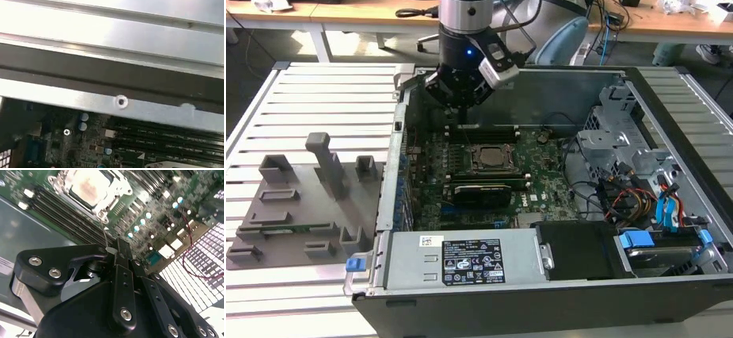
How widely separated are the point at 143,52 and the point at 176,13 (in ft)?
0.177

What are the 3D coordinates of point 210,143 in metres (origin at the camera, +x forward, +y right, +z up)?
(0.230, 0.095, -0.057)

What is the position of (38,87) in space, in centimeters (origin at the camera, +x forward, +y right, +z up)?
(9.1, -2.6, -0.1)

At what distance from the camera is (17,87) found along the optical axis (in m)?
0.091

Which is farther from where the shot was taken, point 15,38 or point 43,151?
point 15,38

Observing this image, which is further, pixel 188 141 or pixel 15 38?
pixel 15 38

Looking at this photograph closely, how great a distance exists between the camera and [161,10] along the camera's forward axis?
0.267 m

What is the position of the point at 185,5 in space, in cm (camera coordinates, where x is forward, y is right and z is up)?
(26.6, 7.8, 8.2)

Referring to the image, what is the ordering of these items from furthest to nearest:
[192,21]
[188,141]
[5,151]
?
[192,21]
[188,141]
[5,151]

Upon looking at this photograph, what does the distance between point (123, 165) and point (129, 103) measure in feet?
0.529

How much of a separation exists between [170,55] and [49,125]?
0.466ft

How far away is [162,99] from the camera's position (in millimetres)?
87

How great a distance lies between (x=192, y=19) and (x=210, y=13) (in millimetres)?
20

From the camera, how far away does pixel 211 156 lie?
0.753 ft

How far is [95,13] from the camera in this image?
0.272m

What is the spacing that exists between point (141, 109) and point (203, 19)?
210mm

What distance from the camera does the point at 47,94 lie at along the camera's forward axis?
0.297 feet

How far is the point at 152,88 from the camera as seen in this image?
8.7 cm

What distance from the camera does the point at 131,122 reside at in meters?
0.236

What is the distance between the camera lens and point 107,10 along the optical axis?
0.270m

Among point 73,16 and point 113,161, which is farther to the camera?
point 73,16

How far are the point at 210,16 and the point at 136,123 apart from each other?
0.452 feet

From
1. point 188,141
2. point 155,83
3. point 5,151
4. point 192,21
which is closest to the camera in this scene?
point 155,83
